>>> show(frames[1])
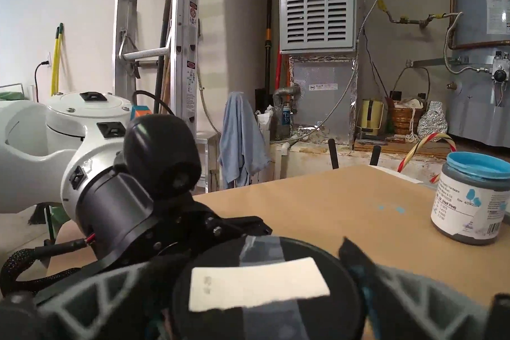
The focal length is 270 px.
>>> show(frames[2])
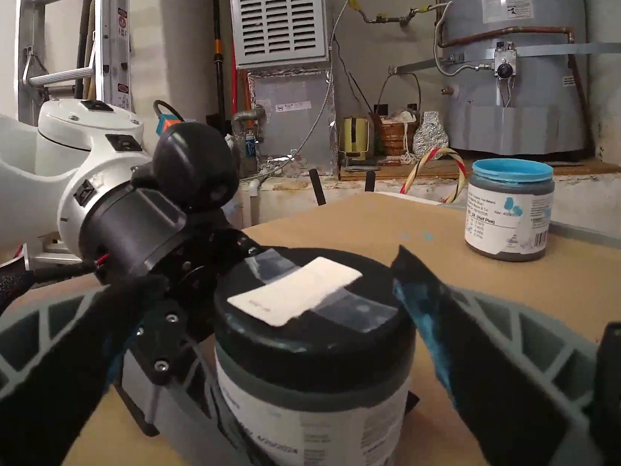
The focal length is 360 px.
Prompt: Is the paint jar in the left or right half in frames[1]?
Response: right

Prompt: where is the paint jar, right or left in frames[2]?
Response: right

